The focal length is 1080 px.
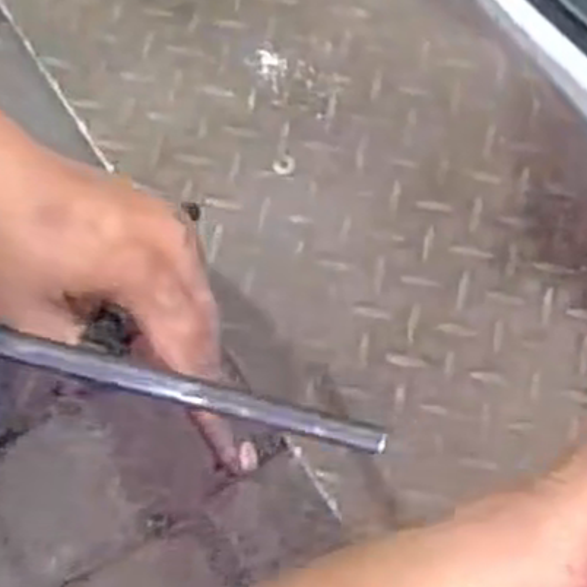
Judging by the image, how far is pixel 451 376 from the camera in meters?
0.744

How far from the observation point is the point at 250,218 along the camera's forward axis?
2.629ft

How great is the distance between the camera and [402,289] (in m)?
0.774

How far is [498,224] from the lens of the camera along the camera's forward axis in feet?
2.561

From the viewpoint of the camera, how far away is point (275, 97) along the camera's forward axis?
2.756 ft

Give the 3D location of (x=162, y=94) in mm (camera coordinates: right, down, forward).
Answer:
(-98, -151, 853)

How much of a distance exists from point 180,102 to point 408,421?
30.7 cm

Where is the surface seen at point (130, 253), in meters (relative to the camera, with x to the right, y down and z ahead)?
(-0.057, -0.014, 0.394)

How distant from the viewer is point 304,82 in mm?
842

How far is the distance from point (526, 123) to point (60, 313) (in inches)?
19.78

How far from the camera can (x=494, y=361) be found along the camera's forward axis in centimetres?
74.1

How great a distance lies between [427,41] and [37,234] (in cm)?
52.3

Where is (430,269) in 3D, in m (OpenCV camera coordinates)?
(0.099, -0.017, 0.777)

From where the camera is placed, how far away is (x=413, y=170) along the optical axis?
2.640ft

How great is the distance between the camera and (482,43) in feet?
2.787

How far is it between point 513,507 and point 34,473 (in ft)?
1.511

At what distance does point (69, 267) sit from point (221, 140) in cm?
45.1
